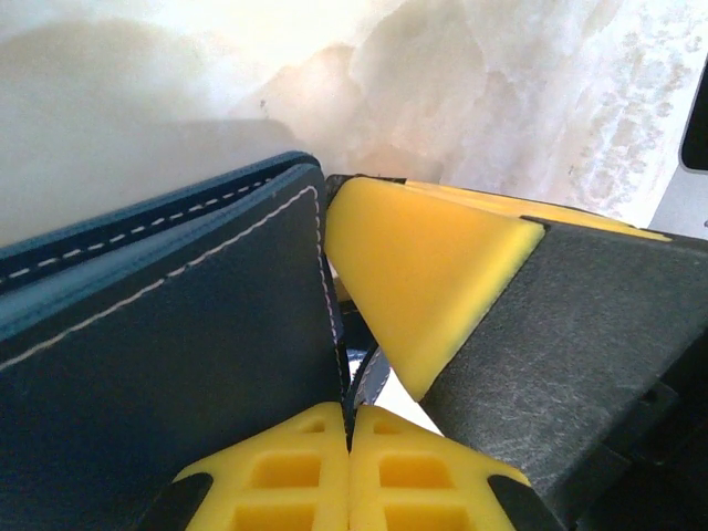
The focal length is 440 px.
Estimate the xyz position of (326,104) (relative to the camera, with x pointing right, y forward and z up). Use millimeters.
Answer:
(-4, 82, 31)

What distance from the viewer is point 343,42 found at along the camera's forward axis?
0.078 m

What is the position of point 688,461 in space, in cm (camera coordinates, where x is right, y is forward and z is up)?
(6.3, 8.0, -3.6)

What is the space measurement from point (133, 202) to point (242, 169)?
19 millimetres

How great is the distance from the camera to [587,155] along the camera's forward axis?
0.658ft

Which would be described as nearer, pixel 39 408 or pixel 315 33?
pixel 39 408

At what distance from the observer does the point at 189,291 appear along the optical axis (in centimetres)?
6.0

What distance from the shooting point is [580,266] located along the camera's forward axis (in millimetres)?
66

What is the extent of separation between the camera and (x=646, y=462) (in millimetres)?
83

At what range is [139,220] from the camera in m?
0.064

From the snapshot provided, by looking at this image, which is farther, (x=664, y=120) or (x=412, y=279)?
(x=664, y=120)

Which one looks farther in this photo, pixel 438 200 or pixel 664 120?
pixel 664 120

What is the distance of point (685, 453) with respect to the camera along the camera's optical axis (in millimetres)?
80

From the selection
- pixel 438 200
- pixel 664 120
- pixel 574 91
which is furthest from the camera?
pixel 664 120

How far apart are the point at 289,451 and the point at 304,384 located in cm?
1.5

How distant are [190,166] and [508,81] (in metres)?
0.097

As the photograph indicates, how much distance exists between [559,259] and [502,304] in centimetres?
1.1

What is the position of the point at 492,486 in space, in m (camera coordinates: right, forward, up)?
(0.020, 0.060, -0.030)

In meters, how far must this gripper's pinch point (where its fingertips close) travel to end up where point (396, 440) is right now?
0.022

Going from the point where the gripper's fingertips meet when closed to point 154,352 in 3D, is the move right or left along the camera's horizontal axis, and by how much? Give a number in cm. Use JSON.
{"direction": "left", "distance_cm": 2.7}

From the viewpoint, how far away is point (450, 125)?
0.371 feet

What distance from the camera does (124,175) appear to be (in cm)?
6.2

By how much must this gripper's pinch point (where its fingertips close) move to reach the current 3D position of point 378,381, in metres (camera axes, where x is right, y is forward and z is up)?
(0.007, 0.010, 0.008)

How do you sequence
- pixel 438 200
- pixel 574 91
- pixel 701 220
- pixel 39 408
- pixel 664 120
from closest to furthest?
pixel 39 408
pixel 438 200
pixel 574 91
pixel 664 120
pixel 701 220

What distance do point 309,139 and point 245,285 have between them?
0.032 m

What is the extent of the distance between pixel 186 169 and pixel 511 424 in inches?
2.69

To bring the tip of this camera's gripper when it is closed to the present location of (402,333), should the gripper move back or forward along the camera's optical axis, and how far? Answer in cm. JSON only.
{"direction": "back", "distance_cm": 1.8}
